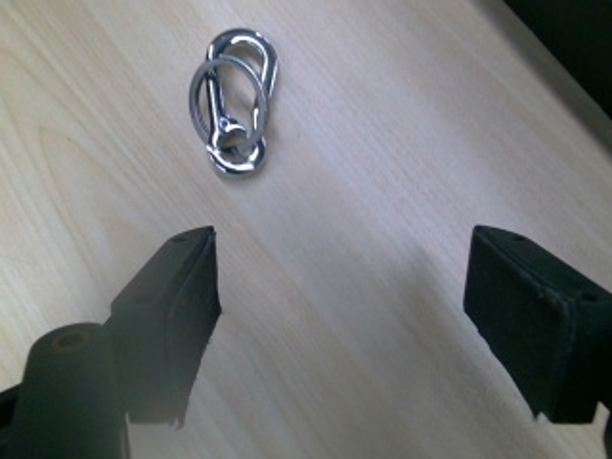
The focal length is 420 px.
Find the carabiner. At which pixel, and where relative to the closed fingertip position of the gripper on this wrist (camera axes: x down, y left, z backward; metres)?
[232,98], offset (-0.053, 0.033, -0.027)

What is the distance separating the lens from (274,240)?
133mm

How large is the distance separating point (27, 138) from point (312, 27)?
0.106 metres

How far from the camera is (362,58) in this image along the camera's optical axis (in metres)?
0.138

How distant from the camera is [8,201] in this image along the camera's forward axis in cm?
14.1

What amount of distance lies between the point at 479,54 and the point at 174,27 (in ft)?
0.339

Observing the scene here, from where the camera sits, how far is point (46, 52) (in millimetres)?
147

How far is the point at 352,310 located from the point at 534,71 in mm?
96

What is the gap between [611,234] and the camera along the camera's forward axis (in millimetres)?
126

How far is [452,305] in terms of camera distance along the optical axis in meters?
0.128

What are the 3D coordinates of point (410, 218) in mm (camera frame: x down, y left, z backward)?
(-3, -33, -131)

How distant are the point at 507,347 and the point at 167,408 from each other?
6.6 centimetres

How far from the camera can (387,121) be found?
13.5cm

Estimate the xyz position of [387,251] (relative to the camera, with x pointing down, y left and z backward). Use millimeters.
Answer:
(7, -26, -131)

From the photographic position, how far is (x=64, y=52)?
0.479 feet
